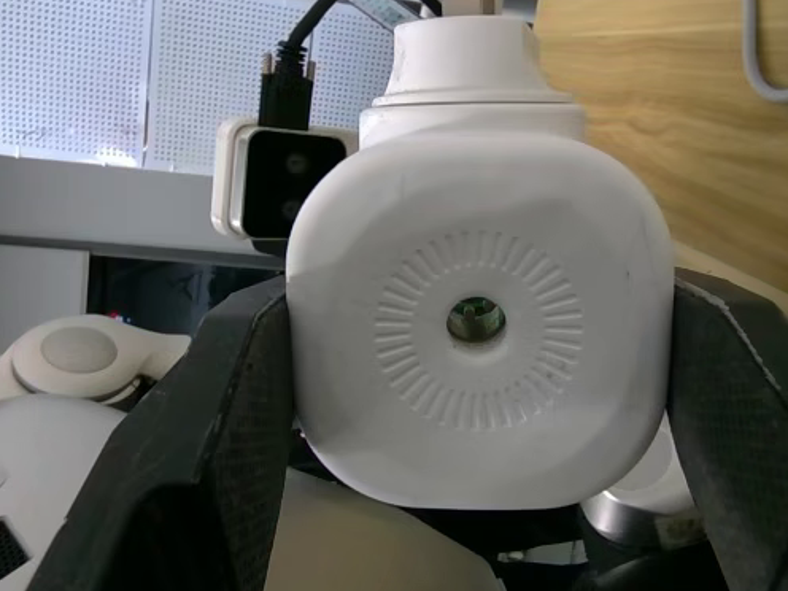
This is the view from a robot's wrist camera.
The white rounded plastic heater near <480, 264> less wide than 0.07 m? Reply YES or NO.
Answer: YES
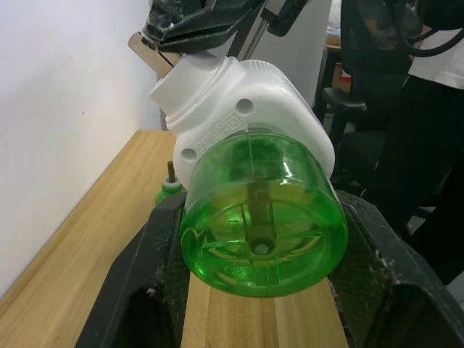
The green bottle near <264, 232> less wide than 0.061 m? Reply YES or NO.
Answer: YES
